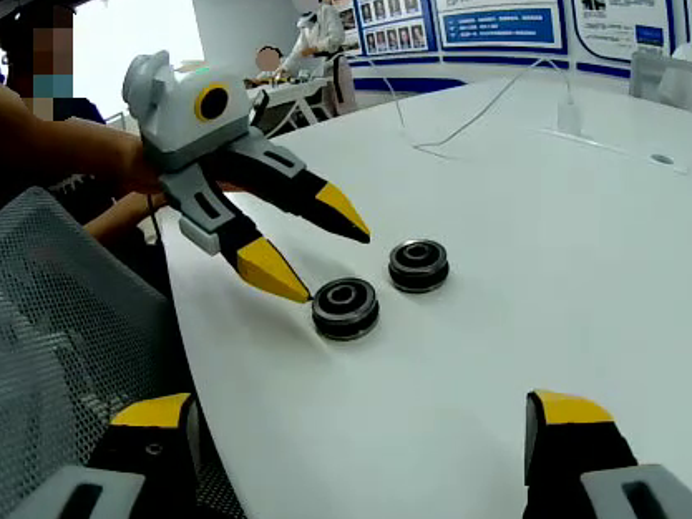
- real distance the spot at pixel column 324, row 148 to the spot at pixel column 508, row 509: 57.3 cm
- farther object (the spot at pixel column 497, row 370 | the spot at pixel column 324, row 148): the spot at pixel column 324, row 148
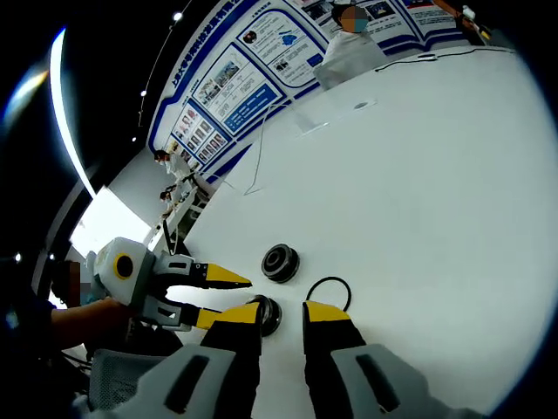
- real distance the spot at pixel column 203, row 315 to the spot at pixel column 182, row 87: 320.6 cm
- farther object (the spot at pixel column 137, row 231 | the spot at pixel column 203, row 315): the spot at pixel column 137, row 231
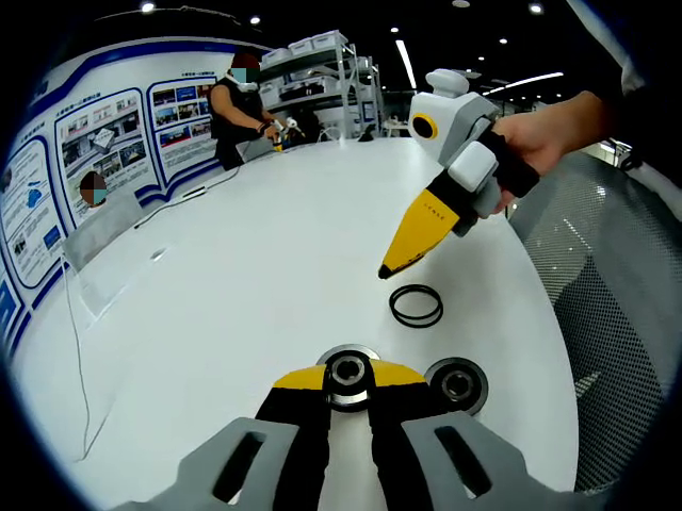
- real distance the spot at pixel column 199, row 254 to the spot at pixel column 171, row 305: 11.2 cm
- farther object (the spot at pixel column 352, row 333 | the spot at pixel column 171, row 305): the spot at pixel column 171, row 305
